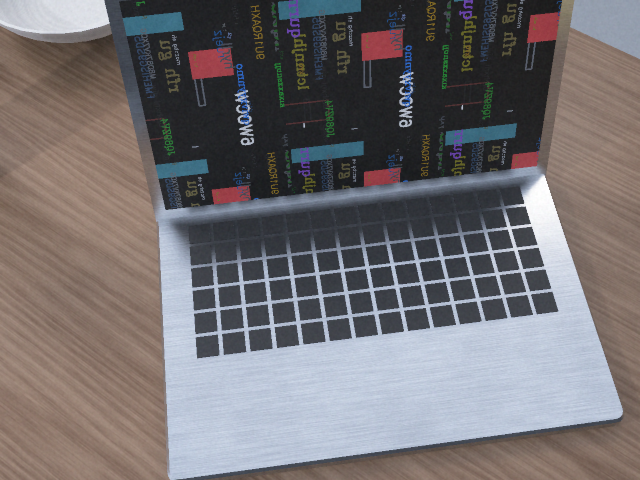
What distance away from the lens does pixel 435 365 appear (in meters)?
0.59

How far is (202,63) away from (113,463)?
0.912ft

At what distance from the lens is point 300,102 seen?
23.71 inches

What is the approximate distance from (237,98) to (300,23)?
0.07 metres

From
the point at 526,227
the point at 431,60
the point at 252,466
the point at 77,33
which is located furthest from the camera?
the point at 77,33

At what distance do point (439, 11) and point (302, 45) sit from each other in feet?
0.31

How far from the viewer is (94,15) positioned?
2.567 ft

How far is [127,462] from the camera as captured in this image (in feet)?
1.87

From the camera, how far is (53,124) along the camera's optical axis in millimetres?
722

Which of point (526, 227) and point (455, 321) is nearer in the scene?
point (455, 321)

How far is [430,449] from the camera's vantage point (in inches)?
22.28

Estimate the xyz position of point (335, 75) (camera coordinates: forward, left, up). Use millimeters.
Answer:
(591, -11, 116)

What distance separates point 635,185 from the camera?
2.243 ft

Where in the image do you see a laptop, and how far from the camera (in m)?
(357, 229), 0.649 m

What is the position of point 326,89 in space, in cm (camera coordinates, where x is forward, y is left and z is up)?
(59.8, -0.5, 10.7)

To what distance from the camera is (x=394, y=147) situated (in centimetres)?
63.9

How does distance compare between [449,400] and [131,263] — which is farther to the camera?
[131,263]
